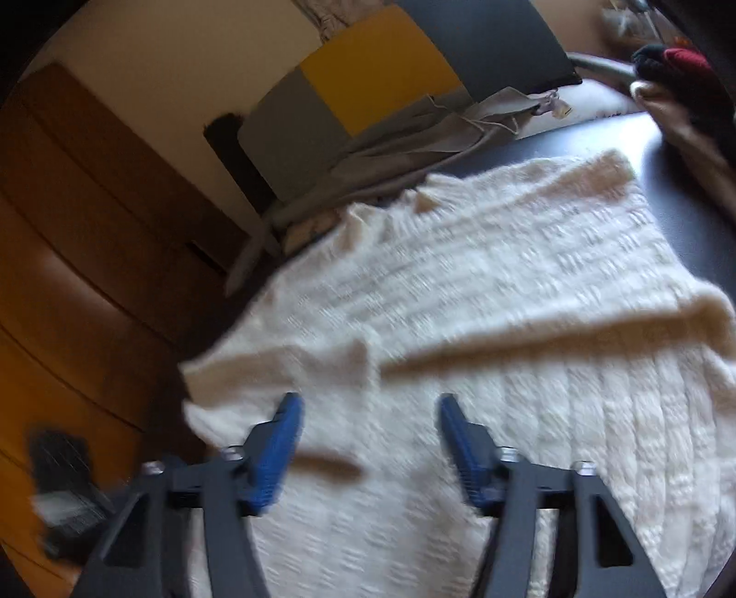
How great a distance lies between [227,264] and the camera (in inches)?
48.73

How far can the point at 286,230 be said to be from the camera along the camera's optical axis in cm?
83.7

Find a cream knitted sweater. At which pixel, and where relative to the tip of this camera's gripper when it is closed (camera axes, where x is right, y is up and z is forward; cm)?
[483, 295], offset (7.0, 5.2, 3.0)

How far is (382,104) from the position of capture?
640mm

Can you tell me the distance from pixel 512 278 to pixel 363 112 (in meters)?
0.789

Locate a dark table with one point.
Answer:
(667,157)

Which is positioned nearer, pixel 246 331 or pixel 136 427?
pixel 246 331

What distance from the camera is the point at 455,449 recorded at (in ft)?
0.280

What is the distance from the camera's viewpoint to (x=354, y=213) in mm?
309

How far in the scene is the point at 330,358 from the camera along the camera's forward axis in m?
0.209

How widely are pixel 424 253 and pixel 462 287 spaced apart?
54 millimetres

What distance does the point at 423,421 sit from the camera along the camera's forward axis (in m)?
0.148

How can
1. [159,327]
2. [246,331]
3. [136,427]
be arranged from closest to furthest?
[246,331] < [136,427] < [159,327]

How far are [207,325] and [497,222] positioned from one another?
2.210 feet

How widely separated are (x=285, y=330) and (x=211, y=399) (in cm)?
13.2

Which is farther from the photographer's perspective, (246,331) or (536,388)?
(246,331)

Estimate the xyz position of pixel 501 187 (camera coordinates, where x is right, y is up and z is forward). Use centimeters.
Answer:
(11.8, 11.6, 20.7)

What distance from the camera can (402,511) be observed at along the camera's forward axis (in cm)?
12.7

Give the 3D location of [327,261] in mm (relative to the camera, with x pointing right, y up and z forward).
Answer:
(-44, 66, 308)
